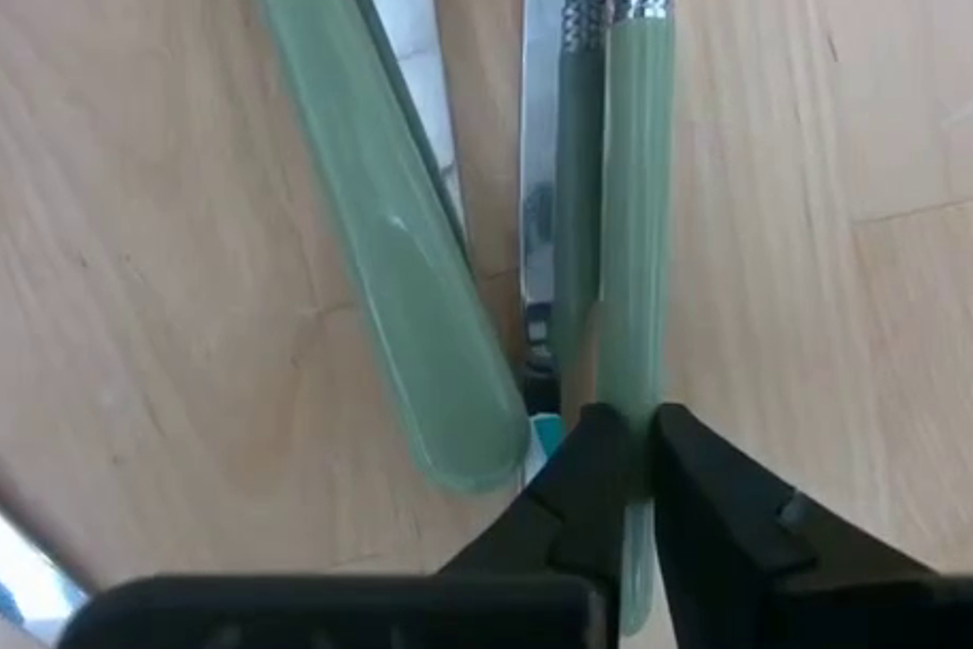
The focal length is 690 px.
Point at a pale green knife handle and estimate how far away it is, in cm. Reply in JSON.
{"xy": [583, 62], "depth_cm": 9.1}
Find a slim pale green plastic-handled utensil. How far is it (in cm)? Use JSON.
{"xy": [444, 370], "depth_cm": 9.1}
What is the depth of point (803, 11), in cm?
9.3
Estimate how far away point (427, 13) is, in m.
0.089
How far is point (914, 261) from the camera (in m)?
0.102
